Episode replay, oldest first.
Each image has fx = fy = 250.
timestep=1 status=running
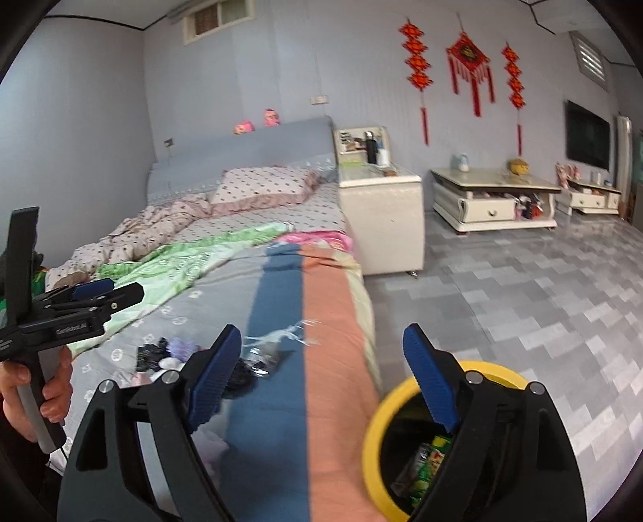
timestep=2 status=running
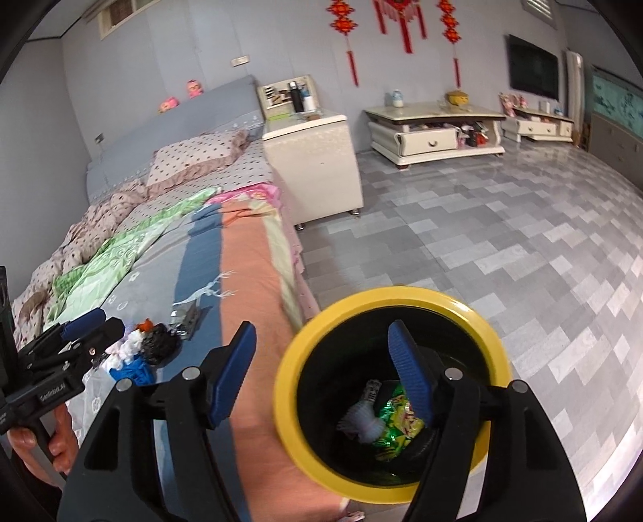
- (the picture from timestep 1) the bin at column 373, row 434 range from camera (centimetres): 25.0
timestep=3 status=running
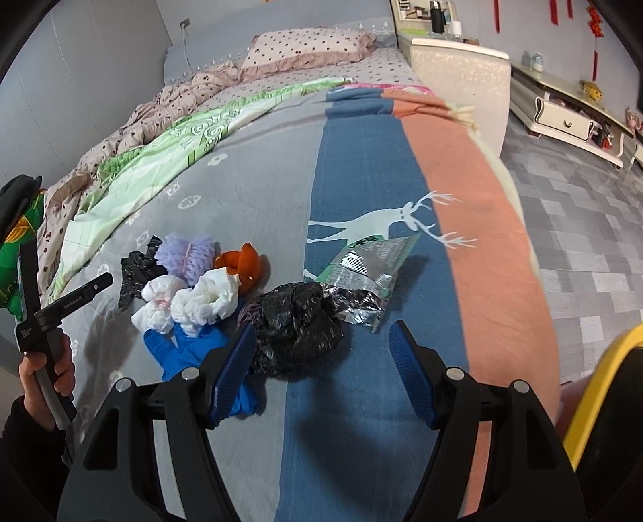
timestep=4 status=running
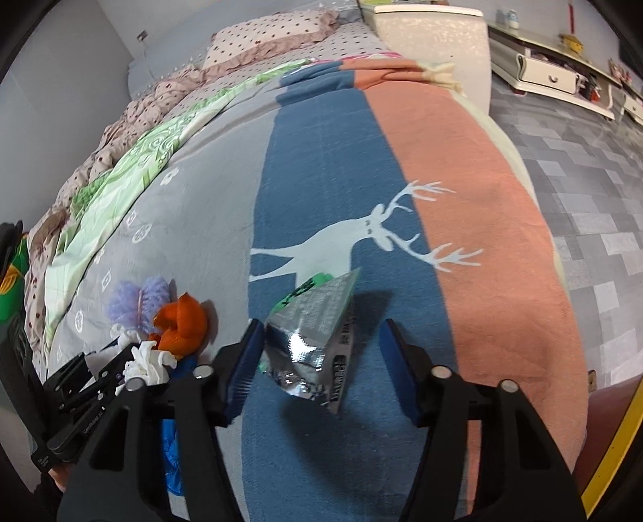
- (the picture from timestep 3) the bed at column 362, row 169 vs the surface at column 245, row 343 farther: bed at column 362, row 169
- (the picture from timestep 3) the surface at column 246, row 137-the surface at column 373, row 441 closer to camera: surface at column 373, row 441
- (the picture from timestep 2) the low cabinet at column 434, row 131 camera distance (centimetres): 166.1
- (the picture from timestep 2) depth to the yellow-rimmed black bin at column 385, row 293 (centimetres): 32.7
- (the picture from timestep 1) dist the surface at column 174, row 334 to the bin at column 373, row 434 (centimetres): 52.6
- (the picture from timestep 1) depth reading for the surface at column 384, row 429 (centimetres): 25.4
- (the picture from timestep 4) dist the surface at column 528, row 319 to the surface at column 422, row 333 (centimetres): 7.0
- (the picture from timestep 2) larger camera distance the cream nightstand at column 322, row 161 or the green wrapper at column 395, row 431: cream nightstand
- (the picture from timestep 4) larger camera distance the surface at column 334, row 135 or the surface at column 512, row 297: surface at column 334, row 135
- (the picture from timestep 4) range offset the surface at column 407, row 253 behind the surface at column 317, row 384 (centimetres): 3.8
